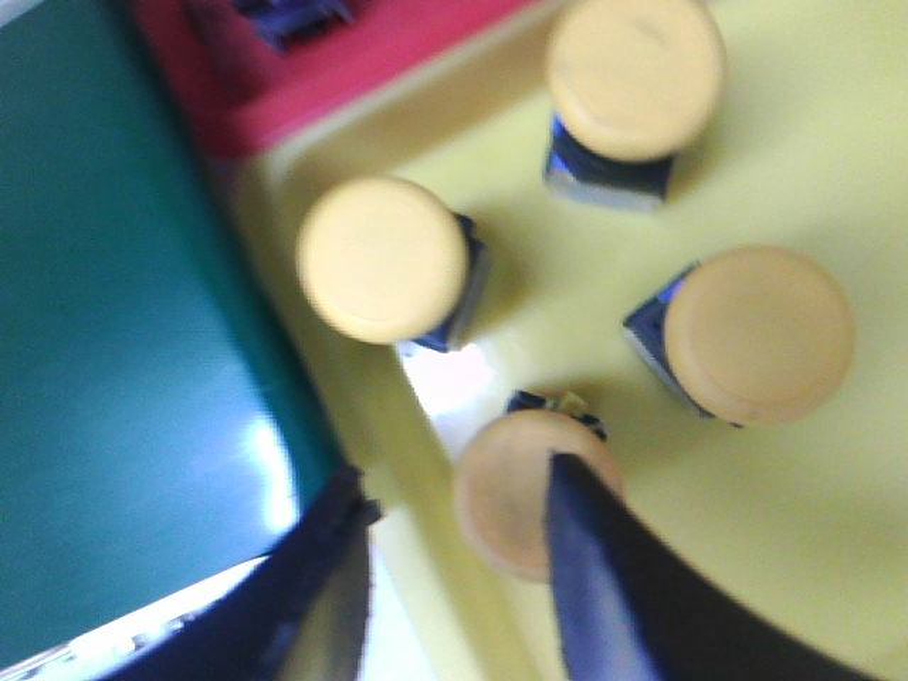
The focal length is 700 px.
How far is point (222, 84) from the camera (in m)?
0.239
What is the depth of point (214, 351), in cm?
17.1
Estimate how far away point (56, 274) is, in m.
0.177
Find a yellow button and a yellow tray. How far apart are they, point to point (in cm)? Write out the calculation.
Yellow button: pixel (634, 67), depth ≈ 15.3 cm
Yellow tray: pixel (789, 514), depth ≈ 21.7 cm
Offset in the image plane ≈ 13.1 cm
Depth offset = 21.7 − 15.3 = 6.4 cm
Total distance = √(offset in the image plane² + depth offset²) = √(13.1² + 6.4²) = 14.6 cm
